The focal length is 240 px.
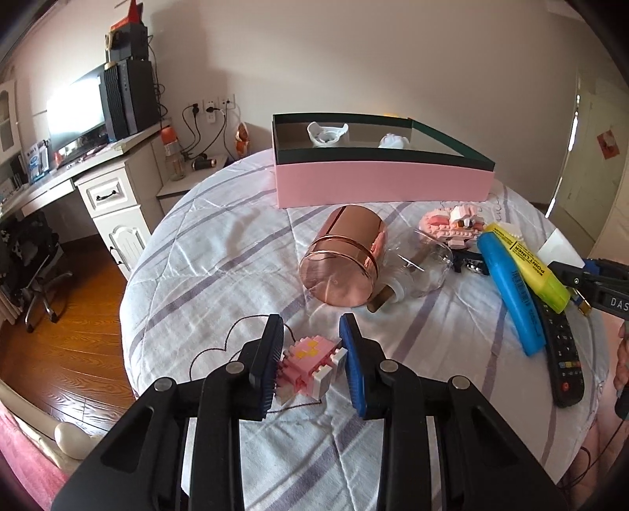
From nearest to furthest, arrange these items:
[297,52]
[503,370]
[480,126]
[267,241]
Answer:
[503,370] → [267,241] → [297,52] → [480,126]

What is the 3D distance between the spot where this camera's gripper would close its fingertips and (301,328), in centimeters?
0.6

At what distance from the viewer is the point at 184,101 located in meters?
0.95

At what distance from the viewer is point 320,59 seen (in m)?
0.93

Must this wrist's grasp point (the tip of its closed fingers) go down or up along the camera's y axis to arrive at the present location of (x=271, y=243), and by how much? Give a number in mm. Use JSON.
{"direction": "up", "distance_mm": 47}

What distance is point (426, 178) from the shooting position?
23.2 centimetres

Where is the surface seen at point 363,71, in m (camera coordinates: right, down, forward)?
(0.299, -1.017, 0.997)

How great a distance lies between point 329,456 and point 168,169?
121.3 cm

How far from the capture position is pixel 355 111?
115.3cm

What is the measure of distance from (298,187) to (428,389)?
19.8cm

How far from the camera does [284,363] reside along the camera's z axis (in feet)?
0.29

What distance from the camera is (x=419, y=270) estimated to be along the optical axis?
153mm

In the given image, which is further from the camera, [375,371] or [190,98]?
[190,98]

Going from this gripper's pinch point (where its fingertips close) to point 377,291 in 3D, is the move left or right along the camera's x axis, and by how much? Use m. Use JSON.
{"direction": "right", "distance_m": 0.040}

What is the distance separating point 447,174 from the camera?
0.23 m

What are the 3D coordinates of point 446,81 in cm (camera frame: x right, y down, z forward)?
(86.5, -111.8, 103.1)

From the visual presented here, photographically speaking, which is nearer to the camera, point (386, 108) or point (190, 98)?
point (190, 98)

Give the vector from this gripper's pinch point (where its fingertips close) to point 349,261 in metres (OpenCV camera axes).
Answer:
(0.021, -0.033, -0.007)

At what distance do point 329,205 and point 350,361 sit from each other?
0.578 feet

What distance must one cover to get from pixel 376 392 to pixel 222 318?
10.1 cm

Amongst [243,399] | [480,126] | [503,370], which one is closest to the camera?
[243,399]

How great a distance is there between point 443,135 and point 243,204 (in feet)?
1.11

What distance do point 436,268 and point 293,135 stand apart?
0.34m

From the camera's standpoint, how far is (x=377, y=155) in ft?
0.69

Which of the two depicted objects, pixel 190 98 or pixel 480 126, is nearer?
pixel 190 98

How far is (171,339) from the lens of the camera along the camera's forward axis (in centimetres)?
12.2

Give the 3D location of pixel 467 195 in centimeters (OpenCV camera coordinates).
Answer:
(20.2, -8.0, 25.4)
